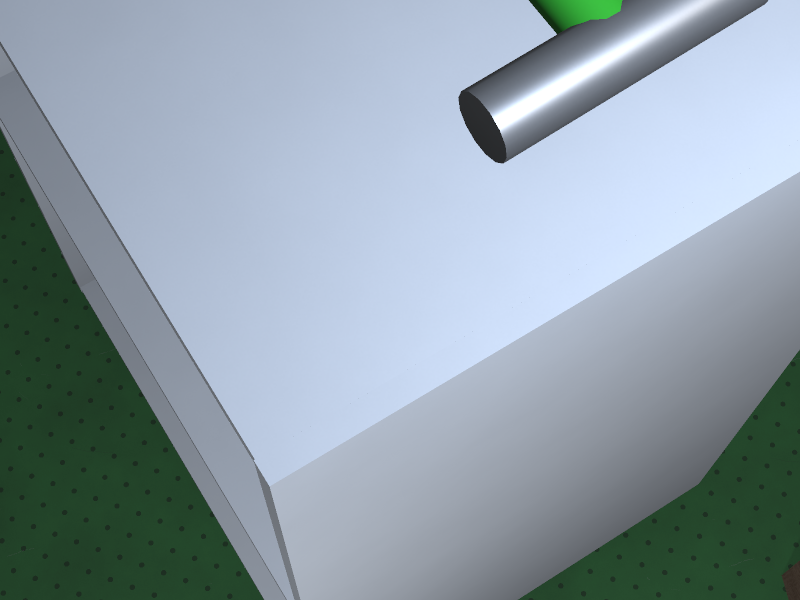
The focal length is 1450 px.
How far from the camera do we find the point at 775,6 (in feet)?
1.647

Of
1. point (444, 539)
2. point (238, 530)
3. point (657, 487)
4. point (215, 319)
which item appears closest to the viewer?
point (215, 319)

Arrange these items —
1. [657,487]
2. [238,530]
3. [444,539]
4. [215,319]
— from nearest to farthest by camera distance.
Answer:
[215,319]
[444,539]
[657,487]
[238,530]

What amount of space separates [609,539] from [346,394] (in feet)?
2.005

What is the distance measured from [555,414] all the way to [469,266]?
0.434 ft

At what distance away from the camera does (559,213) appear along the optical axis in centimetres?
47.0

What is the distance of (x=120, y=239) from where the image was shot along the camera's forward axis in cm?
46.7

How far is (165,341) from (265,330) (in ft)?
1.043

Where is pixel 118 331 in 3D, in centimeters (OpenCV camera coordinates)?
(-20.8, 2.3, 107.2)

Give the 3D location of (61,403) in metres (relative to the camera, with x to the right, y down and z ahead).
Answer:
(-0.248, 0.076, 1.060)

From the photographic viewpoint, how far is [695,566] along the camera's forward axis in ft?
3.343

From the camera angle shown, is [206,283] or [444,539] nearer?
[206,283]

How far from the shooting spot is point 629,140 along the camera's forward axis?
48.1 centimetres

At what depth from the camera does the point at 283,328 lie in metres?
0.454

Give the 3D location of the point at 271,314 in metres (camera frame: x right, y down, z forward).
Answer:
(-0.040, 0.005, 0.456)

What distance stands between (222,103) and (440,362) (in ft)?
0.384

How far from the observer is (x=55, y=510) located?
1.030 m

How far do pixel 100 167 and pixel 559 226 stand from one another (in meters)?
0.151

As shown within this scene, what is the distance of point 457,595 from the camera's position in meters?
0.832

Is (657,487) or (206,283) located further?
(657,487)

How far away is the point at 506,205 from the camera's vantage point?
18.56 inches

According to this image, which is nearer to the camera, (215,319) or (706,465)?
(215,319)

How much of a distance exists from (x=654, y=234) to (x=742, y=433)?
2.049ft
